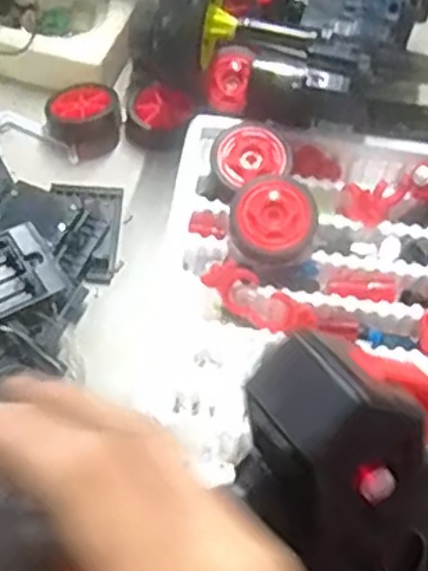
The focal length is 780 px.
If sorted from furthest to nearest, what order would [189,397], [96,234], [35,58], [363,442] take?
1. [35,58]
2. [96,234]
3. [189,397]
4. [363,442]

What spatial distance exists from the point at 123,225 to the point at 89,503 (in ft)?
1.36

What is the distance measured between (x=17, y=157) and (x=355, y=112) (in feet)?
0.90

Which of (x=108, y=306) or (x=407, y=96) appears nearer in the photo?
(x=108, y=306)

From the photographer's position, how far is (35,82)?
0.62 metres

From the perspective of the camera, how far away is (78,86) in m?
0.62

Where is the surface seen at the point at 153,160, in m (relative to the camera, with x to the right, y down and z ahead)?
(-0.048, -0.097, 0.613)

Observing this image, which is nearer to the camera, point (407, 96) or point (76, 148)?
point (76, 148)

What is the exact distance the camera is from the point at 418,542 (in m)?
0.29

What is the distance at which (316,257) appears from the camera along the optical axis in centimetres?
53.4

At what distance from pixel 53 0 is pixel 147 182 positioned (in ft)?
0.64

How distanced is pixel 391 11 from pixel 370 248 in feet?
0.58

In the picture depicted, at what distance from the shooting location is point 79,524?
16.9 centimetres

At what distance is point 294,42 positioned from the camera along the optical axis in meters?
0.55

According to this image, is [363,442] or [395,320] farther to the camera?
[395,320]

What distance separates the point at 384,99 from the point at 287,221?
0.666 feet

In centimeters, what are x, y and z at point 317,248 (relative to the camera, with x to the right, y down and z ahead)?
(7.1, -2.5, 53.9)

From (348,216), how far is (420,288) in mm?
72

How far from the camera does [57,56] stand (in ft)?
2.00

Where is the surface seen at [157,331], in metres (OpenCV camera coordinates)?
(-0.038, 0.031, 0.514)

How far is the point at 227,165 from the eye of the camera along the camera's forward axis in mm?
555

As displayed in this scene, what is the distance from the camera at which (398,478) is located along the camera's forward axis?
0.878ft

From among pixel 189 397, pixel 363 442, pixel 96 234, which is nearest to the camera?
pixel 363 442
